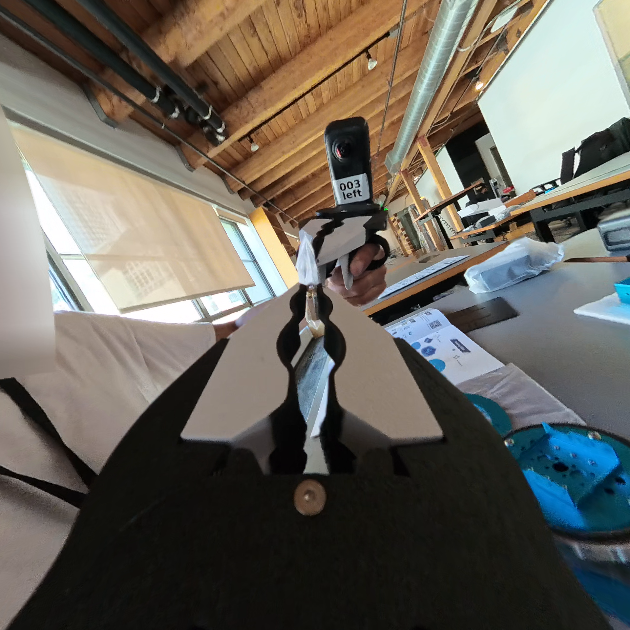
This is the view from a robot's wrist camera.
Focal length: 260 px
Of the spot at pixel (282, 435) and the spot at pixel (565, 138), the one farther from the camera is the spot at pixel (565, 138).
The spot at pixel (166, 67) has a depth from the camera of 2.09 m.
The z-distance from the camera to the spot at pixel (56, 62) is 2.14 m.
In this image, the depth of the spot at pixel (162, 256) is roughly 2.43 m.
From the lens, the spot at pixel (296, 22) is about 2.80 m away.
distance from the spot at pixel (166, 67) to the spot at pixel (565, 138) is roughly 5.89 m
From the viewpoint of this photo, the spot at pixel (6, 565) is 0.17 m away.
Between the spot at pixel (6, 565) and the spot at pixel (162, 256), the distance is 2.65 m.
